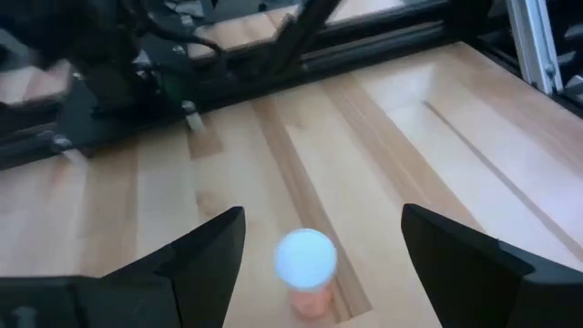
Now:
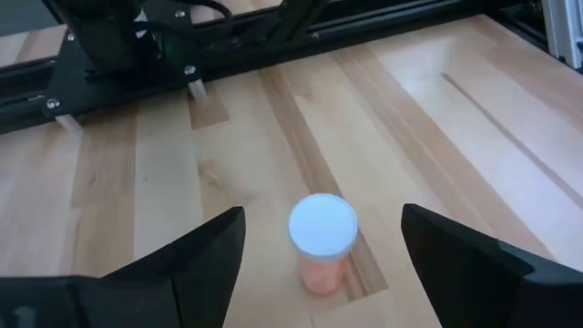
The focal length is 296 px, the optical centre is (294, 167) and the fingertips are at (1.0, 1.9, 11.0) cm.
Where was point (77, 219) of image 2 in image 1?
[83, 249]
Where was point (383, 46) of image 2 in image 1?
[368, 74]
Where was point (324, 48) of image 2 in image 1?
[313, 78]
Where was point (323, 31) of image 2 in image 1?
[312, 62]
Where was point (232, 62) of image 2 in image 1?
[227, 94]
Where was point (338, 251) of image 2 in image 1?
[324, 277]
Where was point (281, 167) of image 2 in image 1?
[273, 195]
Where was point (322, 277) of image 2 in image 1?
[311, 302]
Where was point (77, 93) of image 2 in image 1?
[84, 129]
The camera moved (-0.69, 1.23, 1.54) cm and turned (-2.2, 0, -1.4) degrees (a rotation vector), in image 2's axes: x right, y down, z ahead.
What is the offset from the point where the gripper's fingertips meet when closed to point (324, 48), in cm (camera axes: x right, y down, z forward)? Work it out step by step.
Match in image 1: (313, 78)
Lens distortion: small
With the camera's turn undone = (313, 78) rotated by (2.2, 0, 1.4) degrees = (316, 66)
Shift in y = 66 - 48 = 18 px
Pixels from centre = 66 - 167 = -101 px
Depth = (focal length × move down - pixels from centre × move ahead) / shift = (296 × 1.23 - (-101) × 1.54) / 18 = (364.08 - (-155.54)) / 18 = 519.62 / 18 = 28.9 cm
Right of the camera = (x - centre x) × depth / focal length = (324 - 294) × 28.9 / 296 = 2.9 cm
Down from the camera = (y - centre y) × depth / focal length = (48 - 167) × 28.9 / 296 = -11.6 cm
Offset = (right, down, depth) - fingertips = (2.9, -11.6, 28.9) - (1.0, 1.9, 11.0) = (1.9, -13.5, 17.9) cm
Between the fingers? no
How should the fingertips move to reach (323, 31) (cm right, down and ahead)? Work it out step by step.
Match in image 1: (312, 62)
Lens distortion: small
With the camera's turn undone = (312, 62) rotated by (2.2, 0, 1.4) degrees = (315, 50)
Shift in y = 50 - 31 = 19 px
Pixels from centre = 50 - 167 = -117 px
Depth = (focal length × move down - pixels from centre × move ahead) / shift = (296 × 1.23 - (-117) × 1.54) / 19 = (364.08 - (-180.18)) / 19 = 544.26 / 19 = 28.6 cm
Right of the camera = (x - centre x) × depth / focal length = (323 - 294) × 28.6 / 296 = 2.8 cm
Down from the camera = (y - centre y) × depth / focal length = (31 - 167) × 28.6 / 296 = -13.1 cm
Offset = (right, down, depth) - fingertips = (2.8, -13.1, 28.6) - (1.0, 1.9, 11.0) = (1.8, -15.0, 17.6) cm
Between the fingers? no
